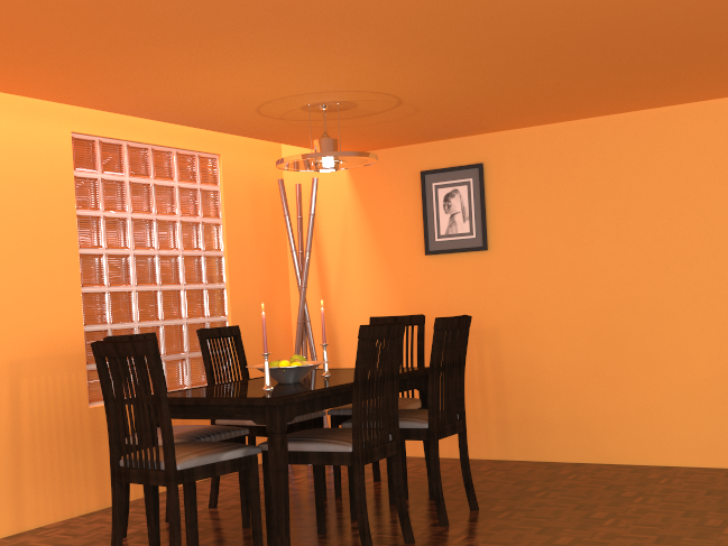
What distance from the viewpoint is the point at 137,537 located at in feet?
12.6

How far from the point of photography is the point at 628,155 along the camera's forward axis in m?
4.90

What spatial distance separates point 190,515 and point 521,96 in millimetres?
2232

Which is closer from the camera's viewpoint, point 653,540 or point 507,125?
point 653,540

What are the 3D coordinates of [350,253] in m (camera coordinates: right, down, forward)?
(-0.08, -0.11, 5.68)

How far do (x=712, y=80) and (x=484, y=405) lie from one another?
199 cm

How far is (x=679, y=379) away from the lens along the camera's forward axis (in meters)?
4.78

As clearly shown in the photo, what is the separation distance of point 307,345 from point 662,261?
2078 mm

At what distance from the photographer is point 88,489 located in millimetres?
4381

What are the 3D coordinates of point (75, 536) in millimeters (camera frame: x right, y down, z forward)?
(-1161, 1061, 3915)

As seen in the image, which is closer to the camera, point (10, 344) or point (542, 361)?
point (10, 344)

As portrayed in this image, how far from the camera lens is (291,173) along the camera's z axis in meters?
5.88

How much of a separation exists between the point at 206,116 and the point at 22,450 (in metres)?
1.62

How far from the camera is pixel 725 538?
3.40 m

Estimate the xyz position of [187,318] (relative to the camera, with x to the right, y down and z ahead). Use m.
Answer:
(-0.91, 0.24, 5.08)

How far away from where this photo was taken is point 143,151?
4.89m

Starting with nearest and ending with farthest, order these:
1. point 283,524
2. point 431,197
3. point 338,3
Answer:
1. point 338,3
2. point 283,524
3. point 431,197

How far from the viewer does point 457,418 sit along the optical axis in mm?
4006

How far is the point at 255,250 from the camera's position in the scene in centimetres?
561

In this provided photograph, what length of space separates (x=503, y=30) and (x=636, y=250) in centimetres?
198

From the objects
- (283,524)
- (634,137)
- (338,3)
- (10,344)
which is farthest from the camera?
(634,137)

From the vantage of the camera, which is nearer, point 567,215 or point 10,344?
point 10,344

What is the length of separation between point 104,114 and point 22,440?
1.56m
